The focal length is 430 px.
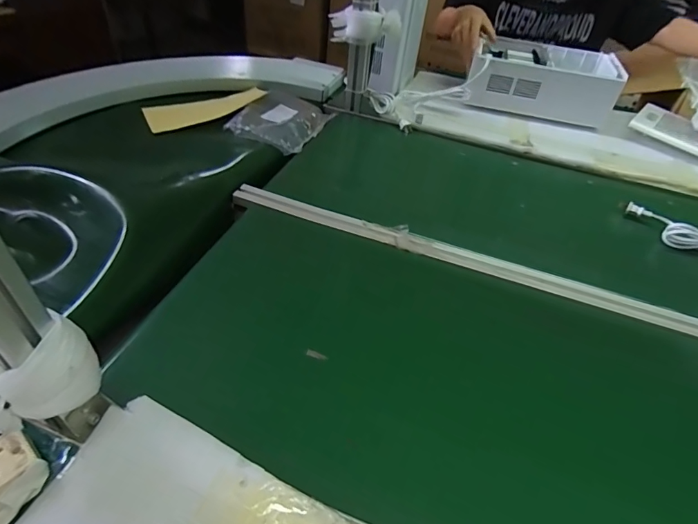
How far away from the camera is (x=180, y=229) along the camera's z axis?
27.53 inches

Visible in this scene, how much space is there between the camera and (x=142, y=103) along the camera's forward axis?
39.96 inches

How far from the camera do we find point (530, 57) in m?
1.158

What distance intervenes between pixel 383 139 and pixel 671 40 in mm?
894

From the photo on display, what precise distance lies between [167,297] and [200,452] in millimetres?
247

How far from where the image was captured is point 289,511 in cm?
40.4

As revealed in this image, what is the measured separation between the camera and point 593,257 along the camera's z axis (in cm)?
84.3

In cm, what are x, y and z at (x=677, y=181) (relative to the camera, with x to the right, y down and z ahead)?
(72.0, -17.6, 94.6)

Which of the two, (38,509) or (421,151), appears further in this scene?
(421,151)

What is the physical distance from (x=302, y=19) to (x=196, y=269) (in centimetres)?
182.4

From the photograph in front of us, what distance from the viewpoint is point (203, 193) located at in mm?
743

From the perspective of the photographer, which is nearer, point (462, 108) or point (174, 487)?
point (174, 487)

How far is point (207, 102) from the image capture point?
1.013 metres

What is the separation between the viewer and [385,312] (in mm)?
590

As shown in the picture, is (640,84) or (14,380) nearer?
(14,380)

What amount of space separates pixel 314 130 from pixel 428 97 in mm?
330

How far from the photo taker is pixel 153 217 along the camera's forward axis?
0.675 metres

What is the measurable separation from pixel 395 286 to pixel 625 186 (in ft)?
2.130

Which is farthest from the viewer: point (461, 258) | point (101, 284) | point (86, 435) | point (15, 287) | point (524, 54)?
point (524, 54)

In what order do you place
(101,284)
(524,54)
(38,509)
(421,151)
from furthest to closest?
(524,54) → (421,151) → (101,284) → (38,509)

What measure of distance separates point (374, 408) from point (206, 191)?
1.497 feet

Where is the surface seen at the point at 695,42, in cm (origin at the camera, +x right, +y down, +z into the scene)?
(92.7, -58.7, 115.5)

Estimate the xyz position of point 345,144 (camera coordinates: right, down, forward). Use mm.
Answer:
(-9, -290, 1068)
